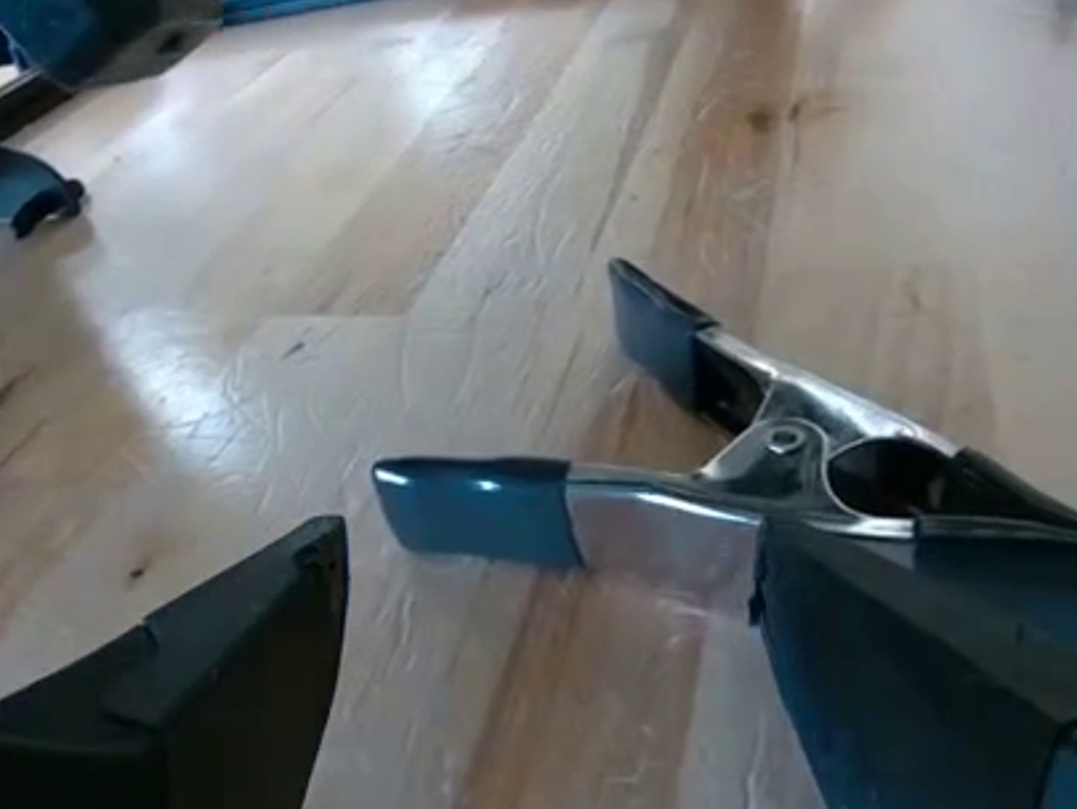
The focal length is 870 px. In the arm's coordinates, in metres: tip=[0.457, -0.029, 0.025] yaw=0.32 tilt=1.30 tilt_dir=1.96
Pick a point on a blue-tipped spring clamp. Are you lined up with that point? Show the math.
Blue-tipped spring clamp: at (772, 480)
Spot straight below the gripper: (600, 699)
Offset right in the image ≈ 0.030 m
Offset up in the image ≈ 0.016 m
Image right, in the arm's axes = (cos(yaw), sin(yaw)) = (cos(0.32), sin(0.32)) = (0.949, 0.315)
Image up, in the arm's axes = (-sin(yaw), cos(yaw)) = (-0.315, 0.949)
Move = offset right × image right + offset up × image up = 0.030 × (0.949, 0.315) + 0.016 × (-0.315, 0.949) = (0.023, 0.025) m
Target = tip + move = (0.457, -0.029) + (0.023, 0.025) = (0.480, -0.004) m
Length of the move = √(0.023² + 0.025²) = 0.034 m
Lined up (within 0.02 m)? 0.034 ≥ 0.02, so no
